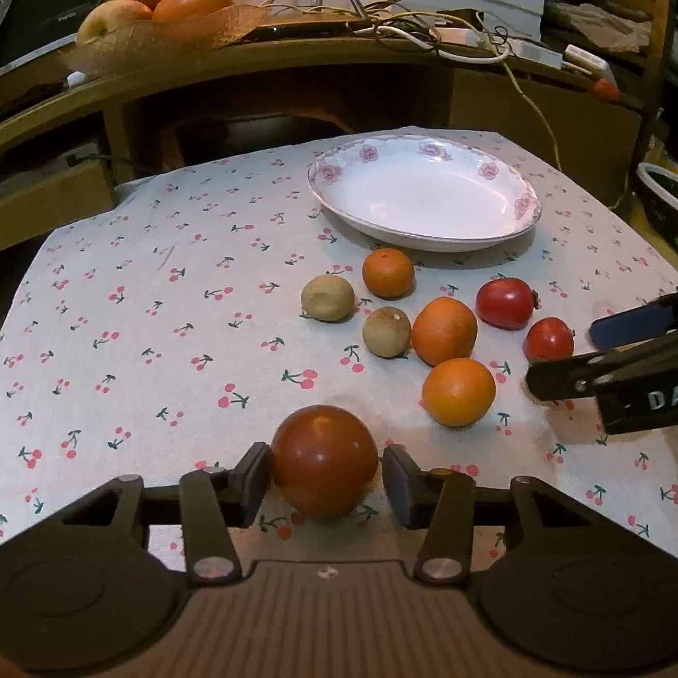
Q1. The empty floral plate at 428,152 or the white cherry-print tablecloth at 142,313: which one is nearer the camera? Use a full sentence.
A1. Of the white cherry-print tablecloth at 142,313 and the empty floral plate at 428,152, the one nearer the lens is the white cherry-print tablecloth.

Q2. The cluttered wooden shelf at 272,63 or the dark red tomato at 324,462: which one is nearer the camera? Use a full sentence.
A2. Of the dark red tomato at 324,462 and the cluttered wooden shelf at 272,63, the one nearer the lens is the dark red tomato.

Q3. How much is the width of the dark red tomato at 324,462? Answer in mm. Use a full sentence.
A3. Width-wise, the dark red tomato at 324,462 comes in at 40 millimeters.

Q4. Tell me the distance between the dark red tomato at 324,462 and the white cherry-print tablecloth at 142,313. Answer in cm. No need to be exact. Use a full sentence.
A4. The distance from the dark red tomato at 324,462 to the white cherry-print tablecloth at 142,313 is 17 centimeters.

